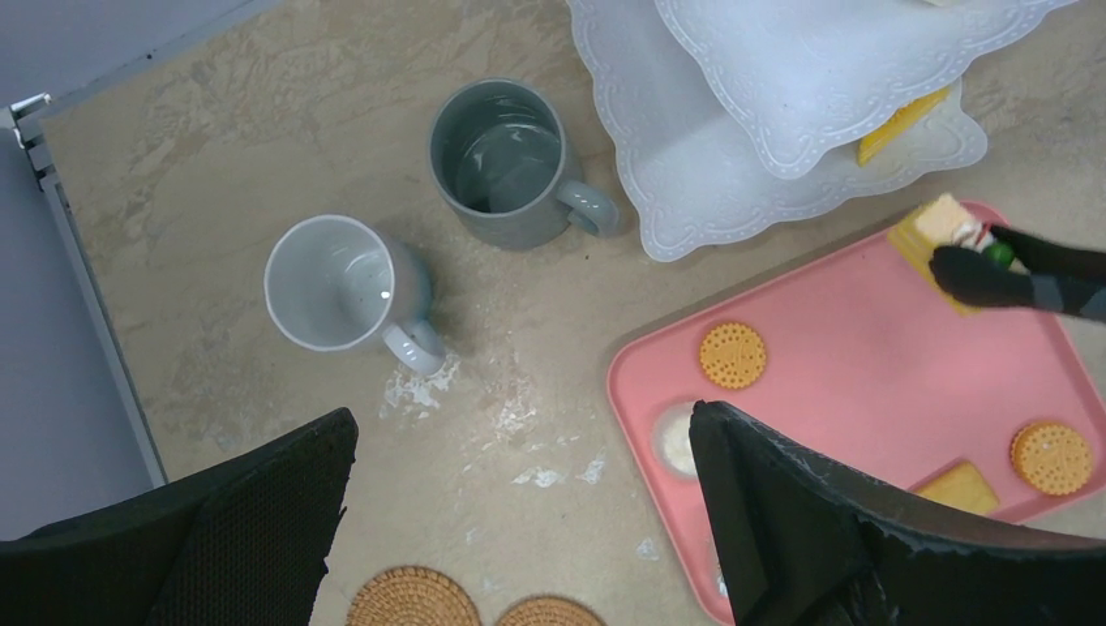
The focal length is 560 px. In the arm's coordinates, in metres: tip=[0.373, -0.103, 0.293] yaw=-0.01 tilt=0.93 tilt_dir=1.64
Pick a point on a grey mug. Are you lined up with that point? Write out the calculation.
Grey mug: at (505, 162)
Going straight down, the gripper lands at: (589, 385)
Offset right in the picture ≈ -0.062 m
Offset up in the picture ≈ 0.168 m
Picture right, in the arm's axes = (cos(yaw), sin(yaw)) = (cos(-0.01), sin(-0.01)) = (1.000, -0.010)
Picture up, in the arm's axes = (-sin(yaw), cos(yaw)) = (0.010, 1.000)
Move = offset right * picture right + offset up * picture up = -0.062 * (1.000, -0.010) + 0.168 * (0.010, 1.000) = (-0.060, 0.169) m
Target = tip + move = (0.373, -0.103) + (-0.060, 0.169) = (0.313, 0.066) m
Length of the move = sqrt((-0.060)^2 + 0.169^2) = 0.179 m
Lined up (within 0.02 m)? 0.179 >= 0.02, so no
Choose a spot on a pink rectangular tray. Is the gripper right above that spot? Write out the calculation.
Pink rectangular tray: at (904, 385)
Going straight down, the gripper lands at: (589, 385)
Offset right in the picture ≈ 0.226 m
Offset up in the picture ≈ 0.000 m
Picture right, in the arm's axes = (cos(yaw), sin(yaw)) = (cos(-0.01), sin(-0.01)) = (1.000, -0.010)
Picture up, in the arm's axes = (-sin(yaw), cos(yaw)) = (0.010, 1.000)
Move = offset right * picture right + offset up * picture up = 0.226 * (1.000, -0.010) + 0.000 * (0.010, 1.000) = (0.226, -0.002) m
Target = tip + move = (0.373, -0.103) + (0.226, -0.002) = (0.599, -0.105) m
Length of the move = sqrt(0.226^2 + (-0.002)^2) = 0.226 m
Lined up (within 0.02 m)? 0.226 >= 0.02, so no
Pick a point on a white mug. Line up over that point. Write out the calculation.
White mug: at (347, 279)
Going straight down, the gripper lands at: (589, 385)
Offset right in the picture ≈ -0.187 m
Offset up in the picture ≈ 0.081 m
Picture right, in the arm's axes = (cos(yaw), sin(yaw)) = (cos(-0.01), sin(-0.01)) = (1.000, -0.010)
Picture up, in the arm's axes = (-sin(yaw), cos(yaw)) = (0.010, 1.000)
Move = offset right * picture right + offset up * picture up = -0.187 * (1.000, -0.010) + 0.081 * (0.010, 1.000) = (-0.186, 0.083) m
Target = tip + move = (0.373, -0.103) + (-0.186, 0.083) = (0.187, -0.020) m
Length of the move = sqrt((-0.186)^2 + 0.083^2) = 0.204 m
Already lined up (within 0.02 m)? 0.204 >= 0.02, so no
